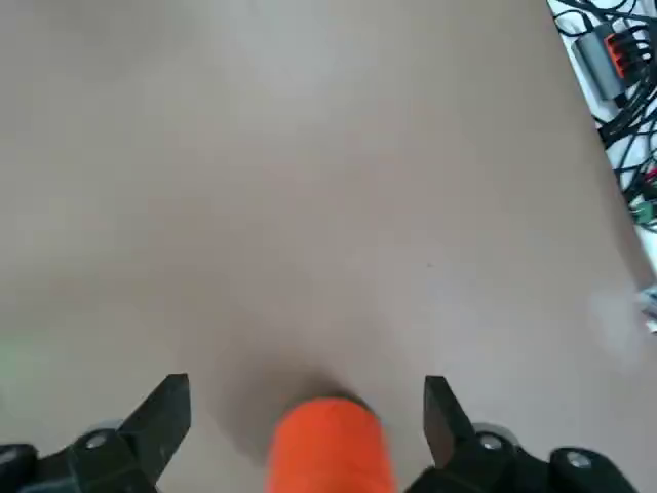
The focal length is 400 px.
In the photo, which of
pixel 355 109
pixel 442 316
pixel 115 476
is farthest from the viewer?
pixel 442 316

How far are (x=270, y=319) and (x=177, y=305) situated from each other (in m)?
0.152

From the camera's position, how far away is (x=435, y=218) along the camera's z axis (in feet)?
2.023

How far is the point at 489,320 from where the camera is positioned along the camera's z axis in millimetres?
641

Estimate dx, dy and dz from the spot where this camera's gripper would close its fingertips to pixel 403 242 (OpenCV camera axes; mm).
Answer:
(123, -65, 466)

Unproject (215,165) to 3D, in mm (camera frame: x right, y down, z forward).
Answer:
(-175, -131, 605)

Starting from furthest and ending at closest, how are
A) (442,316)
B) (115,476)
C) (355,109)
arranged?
(442,316) → (355,109) → (115,476)

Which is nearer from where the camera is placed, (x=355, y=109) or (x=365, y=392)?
(x=355, y=109)

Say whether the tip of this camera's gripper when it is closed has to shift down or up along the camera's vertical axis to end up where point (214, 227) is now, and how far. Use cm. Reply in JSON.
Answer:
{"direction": "up", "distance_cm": 8.9}

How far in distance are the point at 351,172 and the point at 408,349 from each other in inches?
11.78

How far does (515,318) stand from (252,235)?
0.443m

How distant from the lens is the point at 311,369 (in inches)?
25.87

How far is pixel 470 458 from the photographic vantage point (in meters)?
0.092

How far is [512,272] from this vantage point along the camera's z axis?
0.629m

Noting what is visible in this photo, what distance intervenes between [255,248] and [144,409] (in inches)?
20.38

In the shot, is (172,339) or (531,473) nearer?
(531,473)

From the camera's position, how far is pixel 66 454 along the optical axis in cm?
10.0

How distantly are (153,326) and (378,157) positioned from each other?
448mm

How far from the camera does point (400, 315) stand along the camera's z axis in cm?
63.9

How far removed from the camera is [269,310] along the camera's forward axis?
0.641 metres

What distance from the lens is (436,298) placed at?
634mm

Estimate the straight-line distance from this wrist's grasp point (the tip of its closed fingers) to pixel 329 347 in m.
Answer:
0.505

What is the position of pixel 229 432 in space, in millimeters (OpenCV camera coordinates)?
(-170, 305, 668)

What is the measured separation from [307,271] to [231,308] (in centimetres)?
13.7

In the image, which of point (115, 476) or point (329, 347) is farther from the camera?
point (329, 347)

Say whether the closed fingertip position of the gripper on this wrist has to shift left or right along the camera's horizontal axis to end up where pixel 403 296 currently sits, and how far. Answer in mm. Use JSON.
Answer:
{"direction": "right", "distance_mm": 125}

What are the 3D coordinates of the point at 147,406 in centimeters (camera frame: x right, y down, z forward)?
(-5.3, 4.5, 11.5)
